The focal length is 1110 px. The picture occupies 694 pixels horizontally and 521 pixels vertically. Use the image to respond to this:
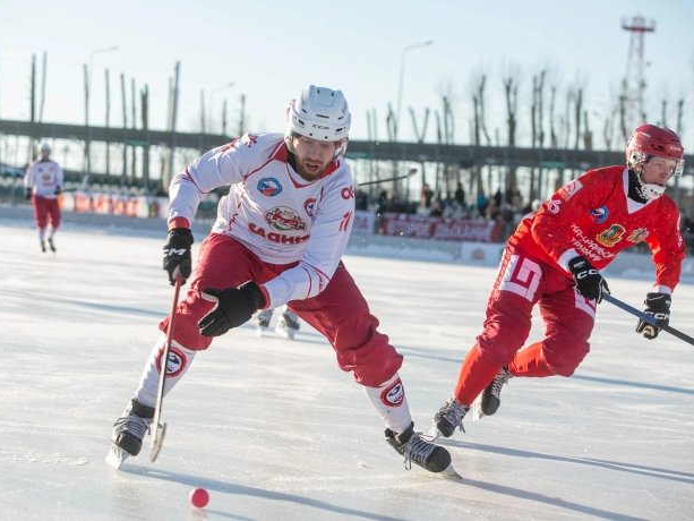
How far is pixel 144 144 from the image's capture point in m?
36.1

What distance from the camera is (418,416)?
548cm

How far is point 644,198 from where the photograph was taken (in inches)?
204

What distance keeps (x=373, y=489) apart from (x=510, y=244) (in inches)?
73.6

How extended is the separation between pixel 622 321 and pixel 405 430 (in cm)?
741

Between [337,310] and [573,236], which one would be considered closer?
[337,310]

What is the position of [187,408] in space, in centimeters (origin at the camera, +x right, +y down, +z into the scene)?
(-74, 68, 513)

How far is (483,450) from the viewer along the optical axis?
4814mm

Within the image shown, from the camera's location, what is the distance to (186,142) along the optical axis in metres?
34.9

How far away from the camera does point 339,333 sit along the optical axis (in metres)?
4.34

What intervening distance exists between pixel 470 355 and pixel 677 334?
1.08 meters

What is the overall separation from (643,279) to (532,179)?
14708 millimetres

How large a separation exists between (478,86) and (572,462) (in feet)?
145

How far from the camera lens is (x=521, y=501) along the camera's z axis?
3.94 m

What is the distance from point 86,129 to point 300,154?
34.2 meters

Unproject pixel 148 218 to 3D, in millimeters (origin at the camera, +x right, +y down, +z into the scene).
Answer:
(-5552, -1190, 30965)

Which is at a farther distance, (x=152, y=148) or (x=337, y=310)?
(x=152, y=148)

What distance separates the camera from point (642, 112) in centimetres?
4243

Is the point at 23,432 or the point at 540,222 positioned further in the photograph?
the point at 540,222

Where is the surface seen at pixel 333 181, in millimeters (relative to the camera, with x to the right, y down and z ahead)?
(-52, -303, 4269)

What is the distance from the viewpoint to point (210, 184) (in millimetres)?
4293

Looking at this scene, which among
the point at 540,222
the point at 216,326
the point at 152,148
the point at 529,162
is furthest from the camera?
the point at 152,148

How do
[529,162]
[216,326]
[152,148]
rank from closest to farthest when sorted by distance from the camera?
[216,326]
[529,162]
[152,148]
